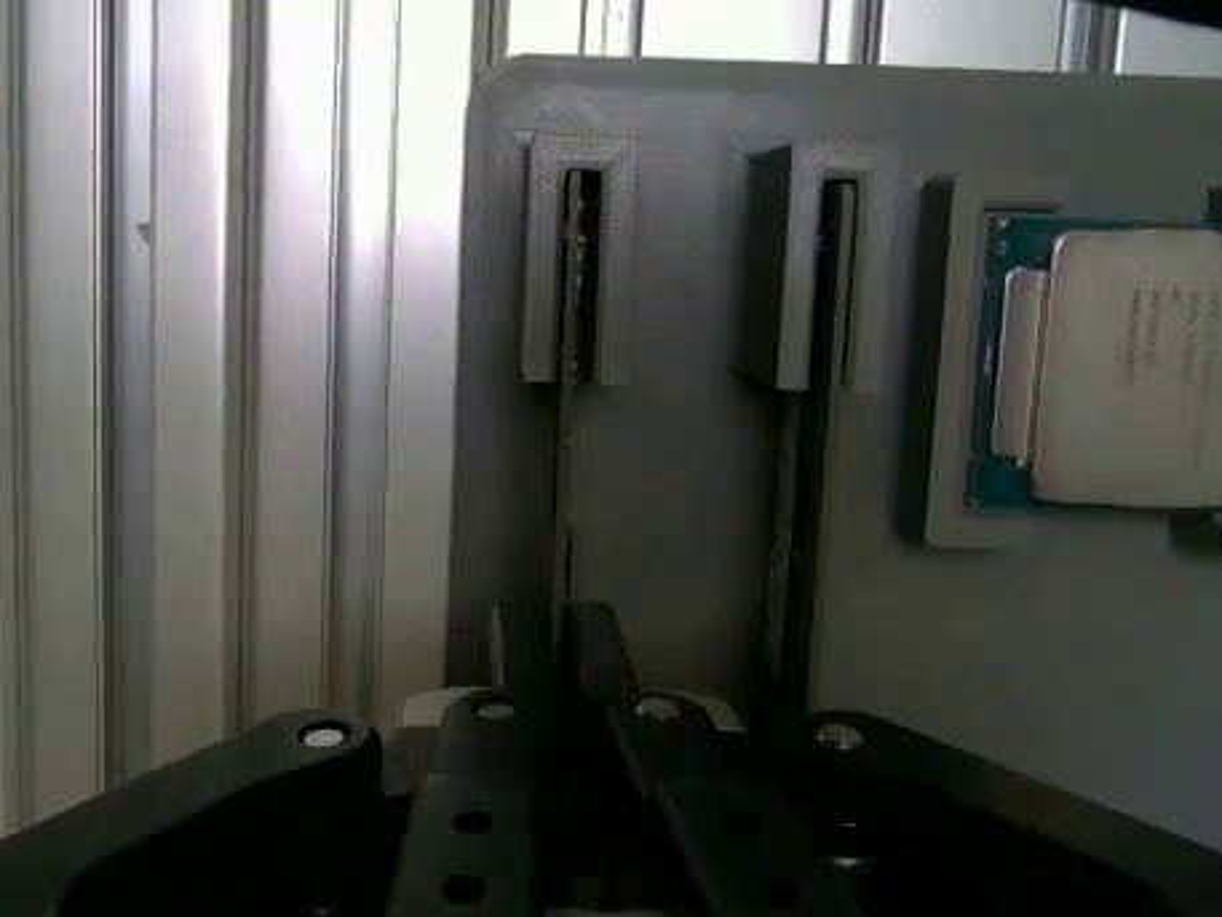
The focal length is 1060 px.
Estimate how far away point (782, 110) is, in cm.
16.9
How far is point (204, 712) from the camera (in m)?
0.185
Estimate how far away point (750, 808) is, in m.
0.090
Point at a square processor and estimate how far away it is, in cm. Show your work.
Pixel: (1151, 351)
Endpoints: (1143, 507), (1152, 229)
Size in the image = √((1152 - 1143)² + (507 - 229)²) = 278 px
Physical size ≈ 4.3 cm
Depth = focal length · physical size / size in the image = 1060 · 4.3 / 278 = 16.4 cm
